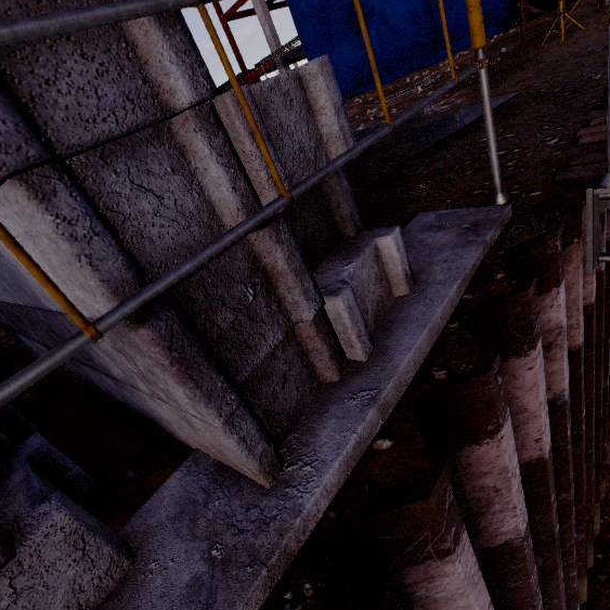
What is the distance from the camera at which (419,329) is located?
1.50 meters

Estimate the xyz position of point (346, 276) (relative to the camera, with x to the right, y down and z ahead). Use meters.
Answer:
(0.17, -0.12, 1.45)

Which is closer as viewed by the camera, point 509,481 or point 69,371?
point 509,481

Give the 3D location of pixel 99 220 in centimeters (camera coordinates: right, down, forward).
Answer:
(-48, -20, 81)

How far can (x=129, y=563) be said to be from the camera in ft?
3.74

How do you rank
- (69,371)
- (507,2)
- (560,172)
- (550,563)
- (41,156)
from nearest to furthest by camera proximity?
(41,156) → (560,172) → (69,371) → (550,563) → (507,2)

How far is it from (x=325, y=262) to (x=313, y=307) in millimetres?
419

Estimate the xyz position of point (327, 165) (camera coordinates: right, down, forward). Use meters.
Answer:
(0.07, -0.46, 1.12)

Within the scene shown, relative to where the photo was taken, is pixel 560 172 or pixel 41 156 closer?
pixel 41 156

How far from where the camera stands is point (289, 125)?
4.14 ft

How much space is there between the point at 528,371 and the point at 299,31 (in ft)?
81.0

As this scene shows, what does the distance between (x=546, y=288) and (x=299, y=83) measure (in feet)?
5.45

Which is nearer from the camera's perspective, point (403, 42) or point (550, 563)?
point (550, 563)

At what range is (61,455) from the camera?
143 cm

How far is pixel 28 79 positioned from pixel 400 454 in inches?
55.1

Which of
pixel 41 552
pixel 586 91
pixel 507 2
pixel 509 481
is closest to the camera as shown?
pixel 41 552

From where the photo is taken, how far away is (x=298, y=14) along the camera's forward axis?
63.9ft

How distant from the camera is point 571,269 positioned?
2.25 meters

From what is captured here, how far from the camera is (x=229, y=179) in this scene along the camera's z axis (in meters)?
1.08

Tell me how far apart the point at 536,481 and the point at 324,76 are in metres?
2.59

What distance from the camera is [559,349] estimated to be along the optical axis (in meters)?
2.13

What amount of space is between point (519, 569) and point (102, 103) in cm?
289

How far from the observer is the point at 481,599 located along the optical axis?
1434 mm
